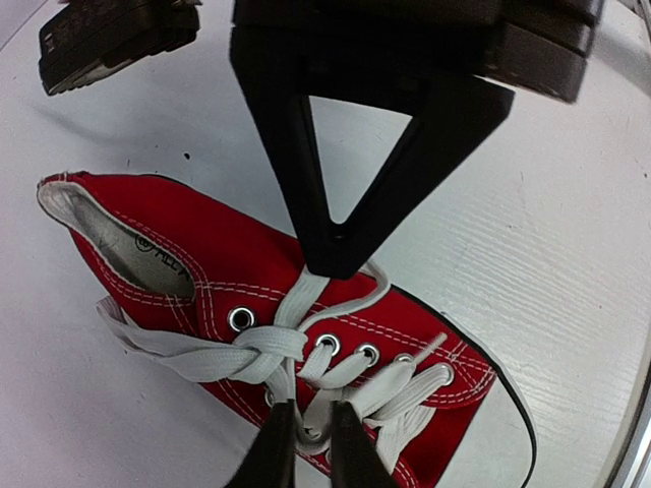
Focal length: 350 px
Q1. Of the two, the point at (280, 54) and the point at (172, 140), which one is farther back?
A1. Looks like the point at (172, 140).

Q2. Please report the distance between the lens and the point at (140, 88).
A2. I'd estimate 21.5cm.

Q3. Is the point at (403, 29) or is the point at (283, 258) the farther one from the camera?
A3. That's the point at (283, 258).

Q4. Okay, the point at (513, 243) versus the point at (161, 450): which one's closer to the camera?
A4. Going with the point at (161, 450).

